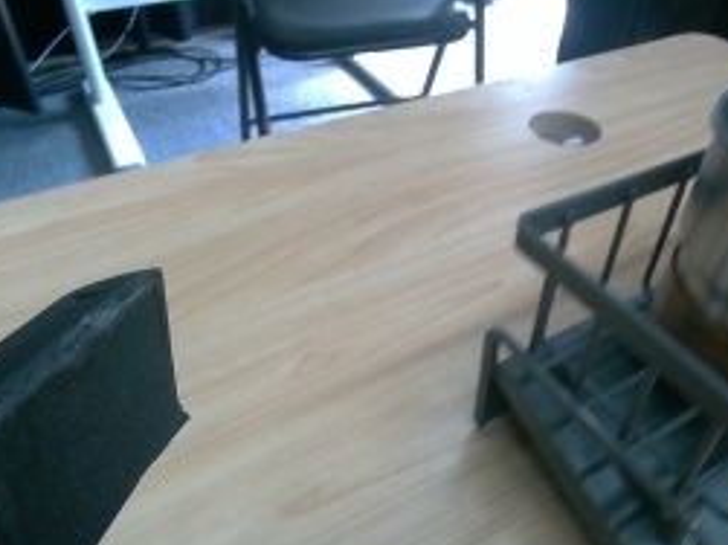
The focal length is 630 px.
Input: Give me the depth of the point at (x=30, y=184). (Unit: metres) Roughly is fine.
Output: 1.49 metres.
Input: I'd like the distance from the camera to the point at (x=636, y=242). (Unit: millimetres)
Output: 335 millimetres.
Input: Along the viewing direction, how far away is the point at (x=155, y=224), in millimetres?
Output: 352 millimetres.
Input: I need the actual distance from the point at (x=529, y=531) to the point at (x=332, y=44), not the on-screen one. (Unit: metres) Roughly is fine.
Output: 0.94 metres.
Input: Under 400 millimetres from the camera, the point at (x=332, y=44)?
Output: No.
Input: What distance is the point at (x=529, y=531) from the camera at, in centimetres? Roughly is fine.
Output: 21 centimetres.
